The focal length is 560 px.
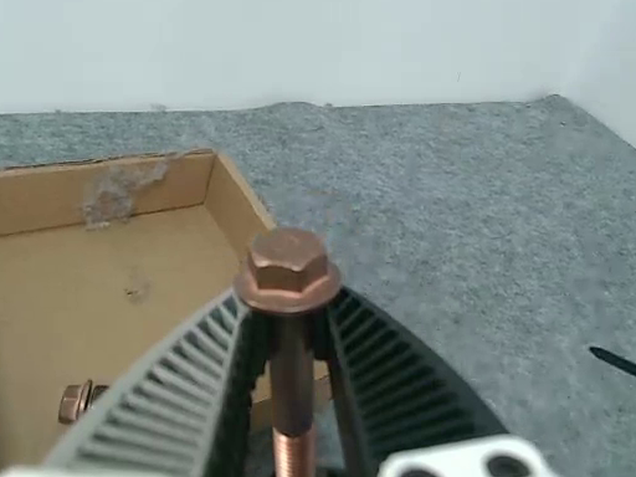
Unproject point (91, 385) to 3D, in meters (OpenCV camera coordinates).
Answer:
(-0.104, 0.067, 0.263)

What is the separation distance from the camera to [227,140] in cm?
45.2

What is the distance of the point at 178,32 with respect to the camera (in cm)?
42.4

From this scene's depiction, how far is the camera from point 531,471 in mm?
76

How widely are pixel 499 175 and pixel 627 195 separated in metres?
0.139

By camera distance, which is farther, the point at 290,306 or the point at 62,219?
the point at 62,219

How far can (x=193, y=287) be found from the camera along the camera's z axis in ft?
1.050

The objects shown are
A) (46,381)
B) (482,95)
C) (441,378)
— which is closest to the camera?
(441,378)

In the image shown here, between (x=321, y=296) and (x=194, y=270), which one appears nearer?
(x=321, y=296)

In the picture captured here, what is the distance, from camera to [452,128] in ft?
1.853

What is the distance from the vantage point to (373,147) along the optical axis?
19.77 inches

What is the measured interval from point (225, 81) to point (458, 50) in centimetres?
26.3

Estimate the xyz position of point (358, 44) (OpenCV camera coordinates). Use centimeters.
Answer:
(3.7, -17.9, 51.0)

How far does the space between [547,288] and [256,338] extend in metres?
0.344

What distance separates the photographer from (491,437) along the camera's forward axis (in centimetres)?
8.4

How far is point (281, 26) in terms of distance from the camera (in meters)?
0.459

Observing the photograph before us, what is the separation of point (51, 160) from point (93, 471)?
345mm
